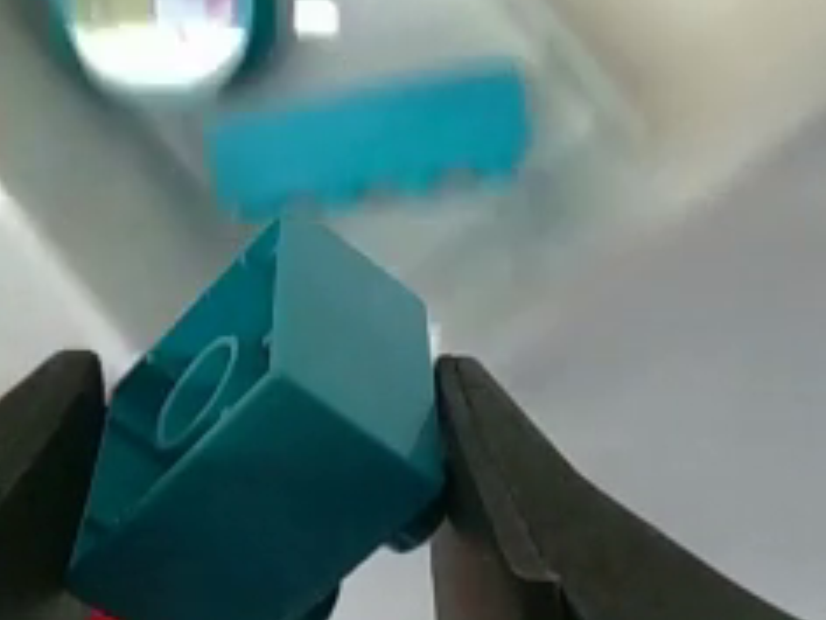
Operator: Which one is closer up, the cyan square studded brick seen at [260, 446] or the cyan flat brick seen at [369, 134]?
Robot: Of the two, the cyan square studded brick seen at [260, 446] and the cyan flat brick seen at [369, 134], the one nearest the camera is the cyan square studded brick.
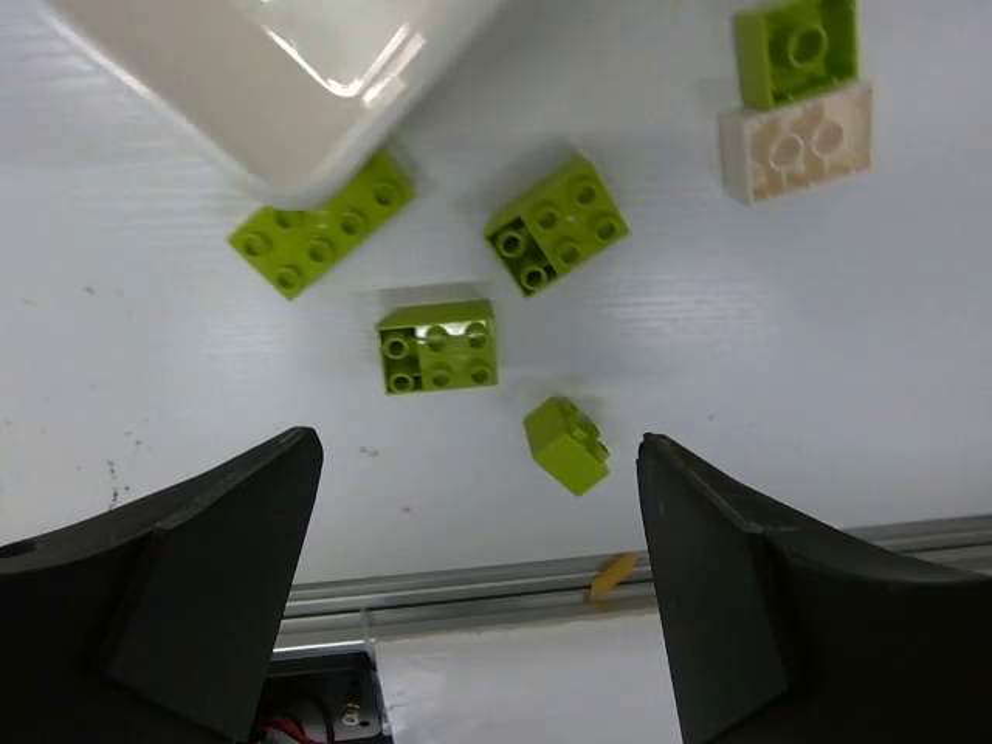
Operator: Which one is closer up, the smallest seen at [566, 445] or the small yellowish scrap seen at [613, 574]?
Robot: Of the two, the smallest seen at [566, 445] and the small yellowish scrap seen at [613, 574], the one nearest the camera is the smallest.
